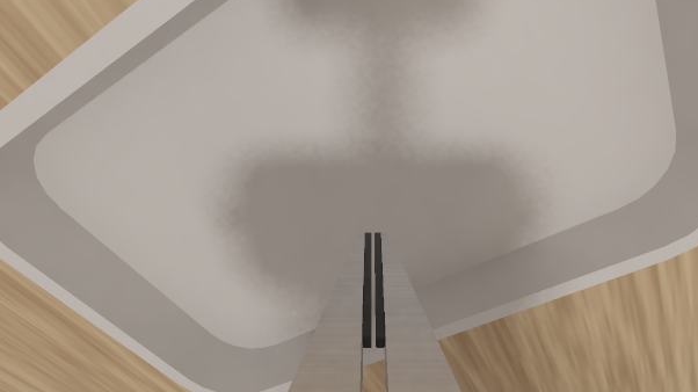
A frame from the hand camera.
> I'm trying to aim at the spot at column 254, row 379 — tell me the sideways and up/down shift. Give it in millimetres.
62 millimeters to the left; 110 millimeters down
> where's the tray near column 369, row 123 from the tool tip, lateral vertical and depth
Give it in millimetres.
1 millimeter to the left; 23 millimeters up; 39 millimeters forward
> Tell me the end-effector-frame translation to the spot at column 257, row 289. Give it in millimetres.
58 millimeters to the left; 64 millimeters down; 38 millimeters forward
> State whether the spot at column 641, row 169 appears left or right of the gripper.
right
> how far up or down should you move the gripper, in its own frame, to line up on the spot at column 641, row 169 in millimetres?
4 millimeters up
